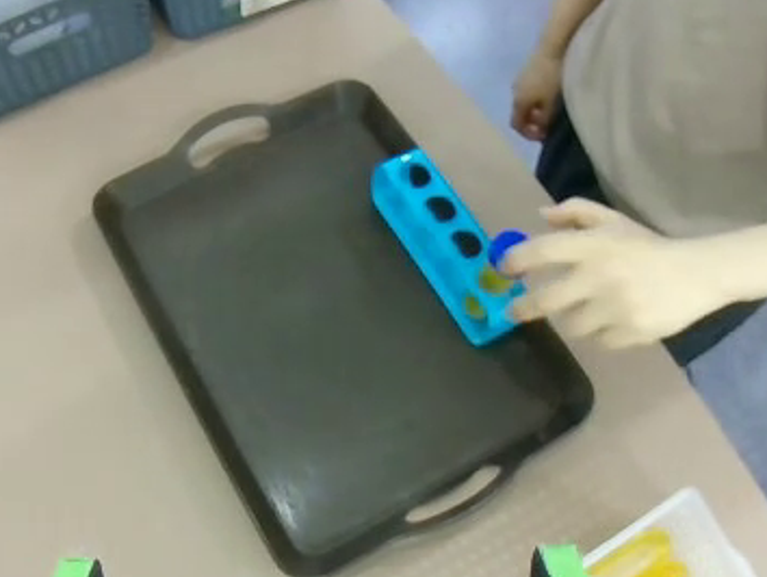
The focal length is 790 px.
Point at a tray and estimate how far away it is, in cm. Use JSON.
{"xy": [360, 428], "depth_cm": 61.8}
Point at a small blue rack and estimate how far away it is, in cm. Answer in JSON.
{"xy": [419, 202], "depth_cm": 63.3}
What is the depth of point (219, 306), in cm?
66.0
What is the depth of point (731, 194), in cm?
62.1
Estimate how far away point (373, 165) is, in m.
0.717
